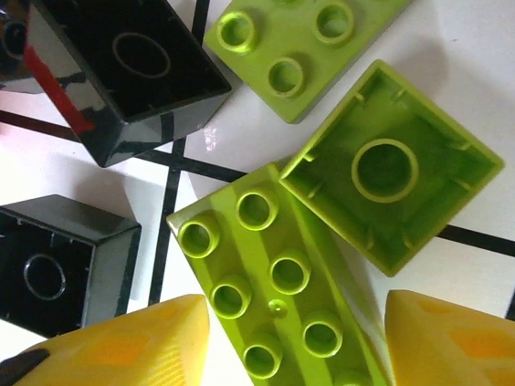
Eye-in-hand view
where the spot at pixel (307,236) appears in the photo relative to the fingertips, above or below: Above.
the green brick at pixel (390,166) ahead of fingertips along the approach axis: 6 millimetres.
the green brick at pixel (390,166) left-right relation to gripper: Right.
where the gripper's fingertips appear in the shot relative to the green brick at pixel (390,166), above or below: Below.
